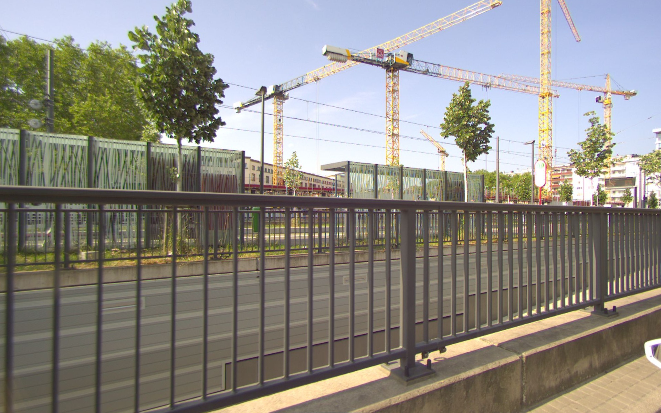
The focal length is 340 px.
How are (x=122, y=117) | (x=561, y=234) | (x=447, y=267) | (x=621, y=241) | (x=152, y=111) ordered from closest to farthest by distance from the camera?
(x=561, y=234), (x=621, y=241), (x=152, y=111), (x=447, y=267), (x=122, y=117)

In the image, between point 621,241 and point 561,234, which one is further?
point 621,241

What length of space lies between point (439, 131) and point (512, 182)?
1372 inches

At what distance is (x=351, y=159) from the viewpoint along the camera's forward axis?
11681 millimetres

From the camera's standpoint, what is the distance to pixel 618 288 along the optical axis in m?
3.58

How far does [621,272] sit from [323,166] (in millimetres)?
10277

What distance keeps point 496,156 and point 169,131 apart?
127 feet

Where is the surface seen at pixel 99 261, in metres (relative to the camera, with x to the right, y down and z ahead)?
(-4.54, 0.98, 6.59)

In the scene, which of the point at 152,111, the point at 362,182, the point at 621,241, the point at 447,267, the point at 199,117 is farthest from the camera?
the point at 362,182

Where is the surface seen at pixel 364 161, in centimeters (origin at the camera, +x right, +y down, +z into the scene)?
(114, -163, 1210)

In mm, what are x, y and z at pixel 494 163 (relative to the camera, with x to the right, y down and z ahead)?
(18483, -4995, 38787)

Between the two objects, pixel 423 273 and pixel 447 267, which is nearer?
pixel 423 273

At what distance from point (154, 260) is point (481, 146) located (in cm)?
1158

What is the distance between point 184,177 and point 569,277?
8733 millimetres

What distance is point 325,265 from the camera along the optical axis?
816 centimetres

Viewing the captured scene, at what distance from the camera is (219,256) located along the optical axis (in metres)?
6.98

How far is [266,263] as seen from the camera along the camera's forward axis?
7.39 meters

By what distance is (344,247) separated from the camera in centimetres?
858

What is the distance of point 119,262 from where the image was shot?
244 inches

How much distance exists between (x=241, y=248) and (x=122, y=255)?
220 cm

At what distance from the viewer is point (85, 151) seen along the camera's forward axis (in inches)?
311

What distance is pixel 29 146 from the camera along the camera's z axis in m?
7.40
